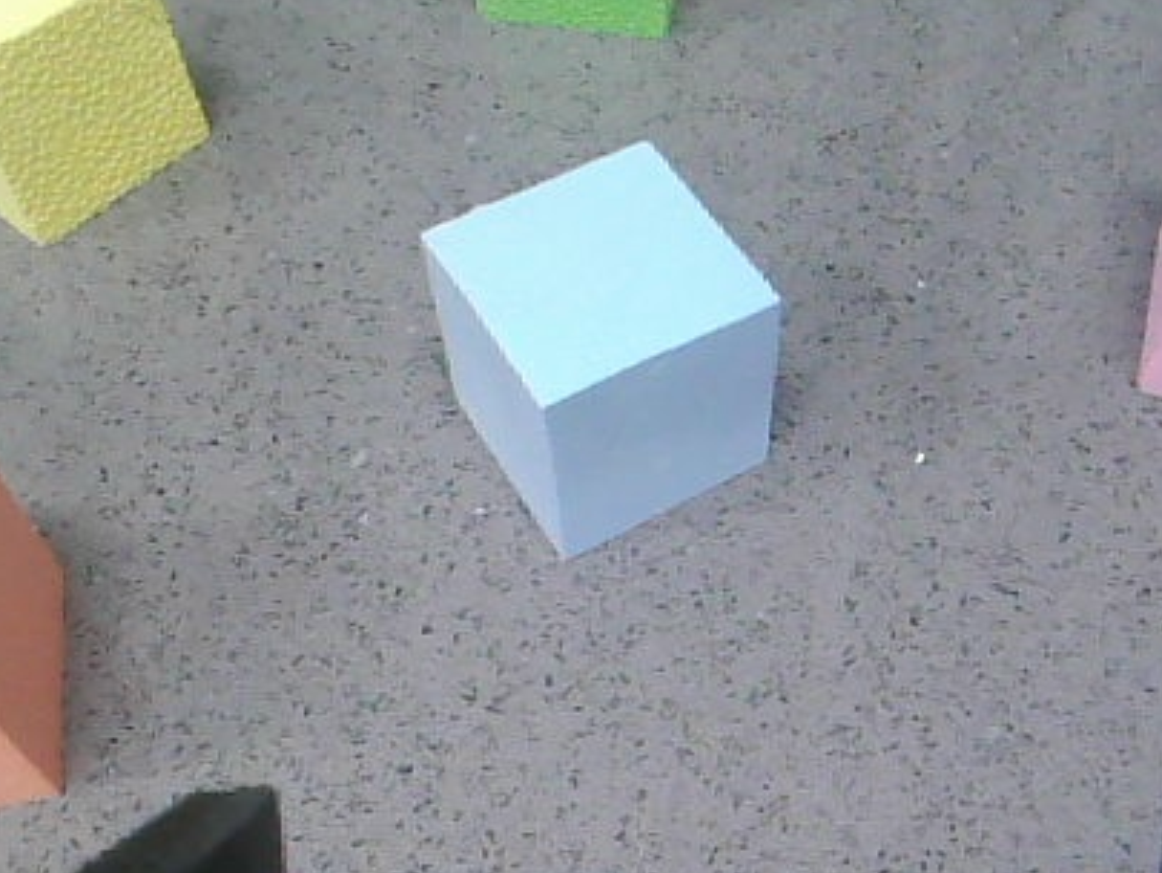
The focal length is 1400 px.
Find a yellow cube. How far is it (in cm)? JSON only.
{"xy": [18, 50], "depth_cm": 35.5}
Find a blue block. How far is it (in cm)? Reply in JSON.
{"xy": [612, 331], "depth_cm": 30.3}
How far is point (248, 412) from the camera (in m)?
0.365
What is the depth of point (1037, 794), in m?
0.312
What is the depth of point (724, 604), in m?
0.337
